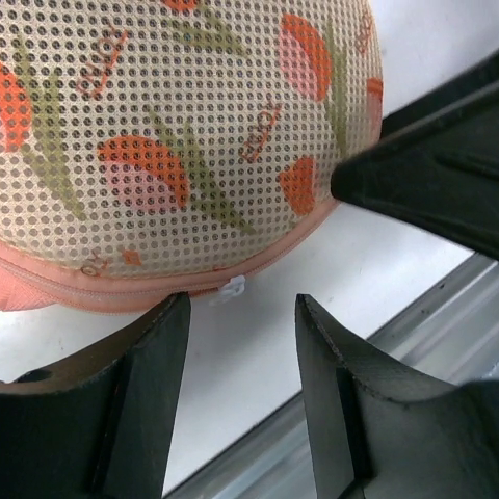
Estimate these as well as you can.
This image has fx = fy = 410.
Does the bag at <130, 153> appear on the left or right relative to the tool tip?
left
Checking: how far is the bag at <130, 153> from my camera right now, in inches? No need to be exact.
5 inches
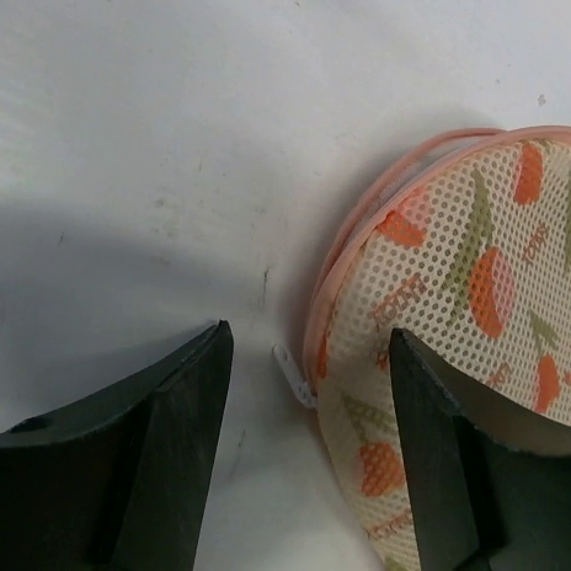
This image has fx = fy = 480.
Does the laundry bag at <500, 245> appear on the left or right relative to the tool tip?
right
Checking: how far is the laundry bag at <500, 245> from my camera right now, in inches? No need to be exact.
7 inches
